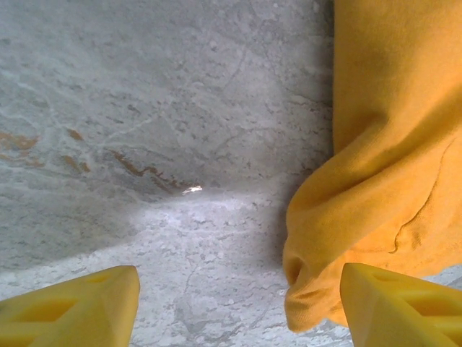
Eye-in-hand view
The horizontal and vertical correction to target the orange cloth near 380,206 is 5.2 centimeters right and 1.7 centimeters up.
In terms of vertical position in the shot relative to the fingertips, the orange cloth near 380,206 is further up.
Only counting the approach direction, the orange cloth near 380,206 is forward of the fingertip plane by 1.9 centimeters.
